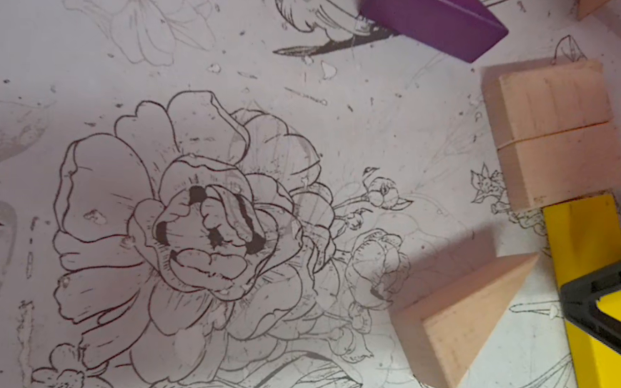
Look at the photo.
Question: At what distance from the camera does the spot at (79, 225) appear? Report lengths in metres. Answer in a sentence.
Answer: The spot at (79, 225) appears at a camera distance of 0.177 m.

Question: The spot at (154, 156) or the spot at (557, 221): which one is farther away from the camera? Answer in a sentence.
Answer: Checking the spot at (154, 156) against the spot at (557, 221), the farther from the camera turns out to be the spot at (557, 221).

Question: How far are the spot at (28, 374) and the spot at (53, 199) from each other? Report lengths in metres. Answer in a sentence.
Answer: The estimated distance from the spot at (53, 199) to the spot at (28, 374) is 0.057 m.

Question: So how far away from us is the spot at (28, 374) in this picture? Report lengths in metres. Answer in a sentence.
Answer: The distance between the lens and the spot at (28, 374) is 0.163 m.

